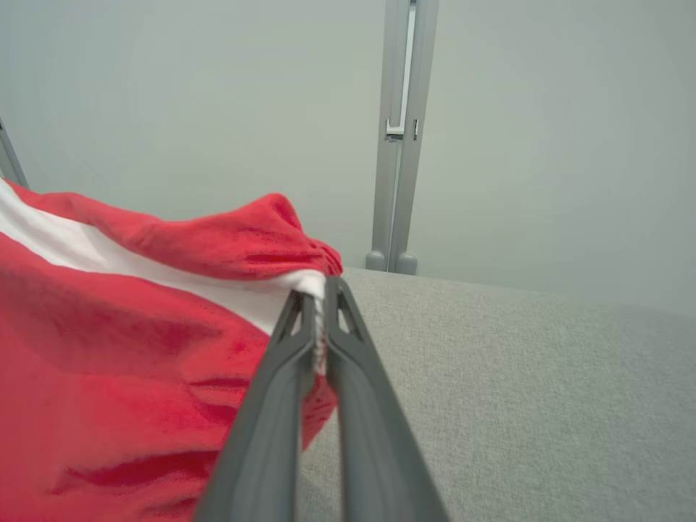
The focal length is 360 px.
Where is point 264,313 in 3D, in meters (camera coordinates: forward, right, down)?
(0.117, -0.028, 0.018)

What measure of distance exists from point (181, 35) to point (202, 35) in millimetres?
45

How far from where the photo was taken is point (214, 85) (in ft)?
2.150

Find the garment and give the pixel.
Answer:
[61, 327]

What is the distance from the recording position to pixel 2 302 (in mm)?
165

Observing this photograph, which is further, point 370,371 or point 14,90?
point 14,90

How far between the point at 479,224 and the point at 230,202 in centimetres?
51.7

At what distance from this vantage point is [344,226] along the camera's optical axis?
2.472 feet

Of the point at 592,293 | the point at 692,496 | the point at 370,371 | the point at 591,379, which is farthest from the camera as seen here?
the point at 592,293

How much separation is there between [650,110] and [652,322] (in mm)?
349

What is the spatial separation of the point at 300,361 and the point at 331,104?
639mm

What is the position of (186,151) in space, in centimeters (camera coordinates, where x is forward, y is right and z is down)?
(73.6, -34.9, -23.9)

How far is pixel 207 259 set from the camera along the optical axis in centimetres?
11.4

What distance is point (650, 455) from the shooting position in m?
0.262

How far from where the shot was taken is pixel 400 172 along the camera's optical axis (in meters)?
0.682

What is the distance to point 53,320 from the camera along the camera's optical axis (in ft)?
0.502

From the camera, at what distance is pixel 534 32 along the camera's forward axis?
1.776 feet

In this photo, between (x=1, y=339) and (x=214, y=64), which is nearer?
(x=1, y=339)
